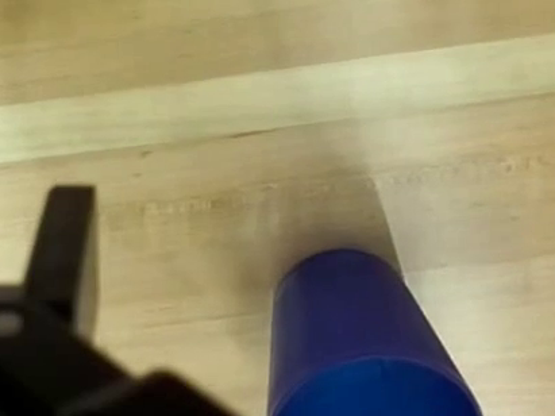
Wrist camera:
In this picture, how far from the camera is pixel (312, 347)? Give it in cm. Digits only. 38.1
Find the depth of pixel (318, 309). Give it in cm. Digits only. 40.6
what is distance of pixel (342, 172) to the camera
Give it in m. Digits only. 0.437
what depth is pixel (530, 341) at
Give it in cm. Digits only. 48.5
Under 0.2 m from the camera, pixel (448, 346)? No
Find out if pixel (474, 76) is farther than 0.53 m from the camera No
